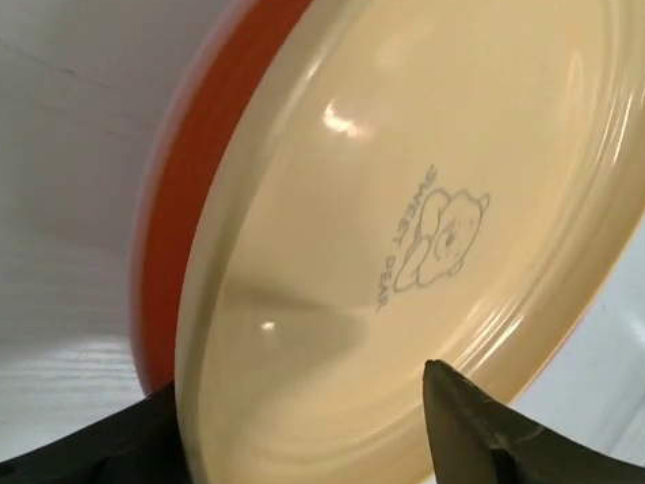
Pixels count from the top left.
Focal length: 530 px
Centering the tool tip on the cream plate at (450, 149) calls for a sideways translation of 0.038 m to the right.
